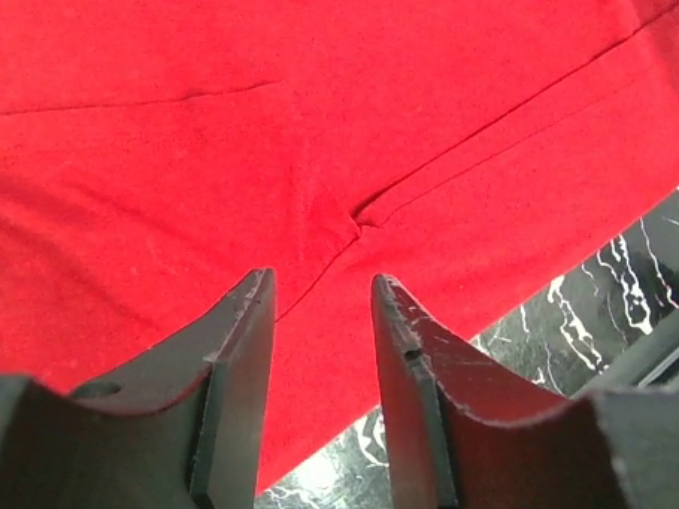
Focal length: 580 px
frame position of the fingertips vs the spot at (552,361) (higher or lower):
higher
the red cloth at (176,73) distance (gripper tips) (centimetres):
21.7
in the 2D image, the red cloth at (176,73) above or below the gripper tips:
above
